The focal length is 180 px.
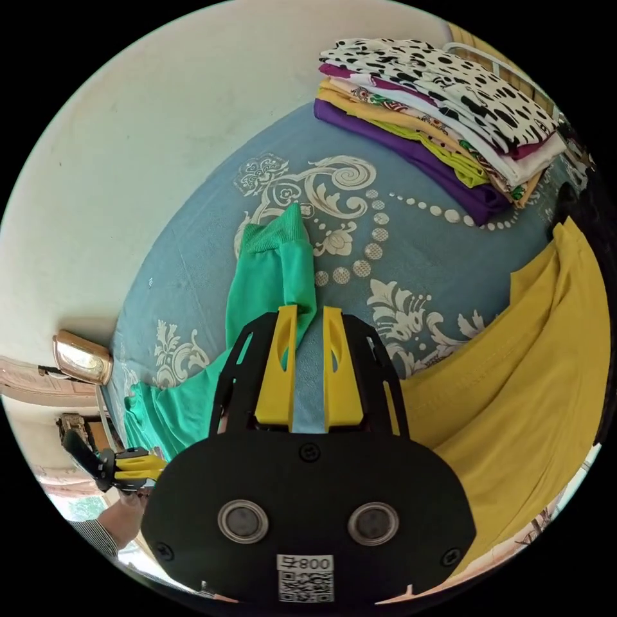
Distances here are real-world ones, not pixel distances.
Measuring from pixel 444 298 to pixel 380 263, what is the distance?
0.085 metres

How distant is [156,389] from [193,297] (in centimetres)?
27.4

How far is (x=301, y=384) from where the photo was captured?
8.39 inches

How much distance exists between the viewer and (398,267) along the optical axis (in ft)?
0.630

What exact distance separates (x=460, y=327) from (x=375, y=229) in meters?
0.157

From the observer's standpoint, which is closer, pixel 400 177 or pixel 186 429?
pixel 400 177

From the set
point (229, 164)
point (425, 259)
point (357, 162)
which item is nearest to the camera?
point (425, 259)

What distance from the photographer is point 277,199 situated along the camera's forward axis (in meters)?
0.268

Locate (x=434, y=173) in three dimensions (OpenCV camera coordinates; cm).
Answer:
(18.0, -20.0, 17.4)

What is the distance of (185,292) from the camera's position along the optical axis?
32.4 cm

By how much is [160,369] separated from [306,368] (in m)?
0.394

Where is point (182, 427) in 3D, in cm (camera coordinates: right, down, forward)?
(-27.8, 25.0, 28.4)

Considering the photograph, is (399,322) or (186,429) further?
(186,429)

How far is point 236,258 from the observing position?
0.281 metres

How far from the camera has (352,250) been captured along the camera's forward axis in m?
0.213

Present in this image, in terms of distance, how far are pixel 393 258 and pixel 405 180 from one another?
0.133m

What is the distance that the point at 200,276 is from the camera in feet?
1.017

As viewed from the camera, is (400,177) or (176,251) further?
(176,251)

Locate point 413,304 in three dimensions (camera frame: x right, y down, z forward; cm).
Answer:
(11.5, -0.8, 18.1)

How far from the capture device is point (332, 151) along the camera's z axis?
0.246m

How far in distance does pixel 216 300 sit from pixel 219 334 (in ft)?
0.192

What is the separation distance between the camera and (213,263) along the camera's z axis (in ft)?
0.987

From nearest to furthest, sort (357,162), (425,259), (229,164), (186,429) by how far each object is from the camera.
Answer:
1. (425,259)
2. (357,162)
3. (186,429)
4. (229,164)
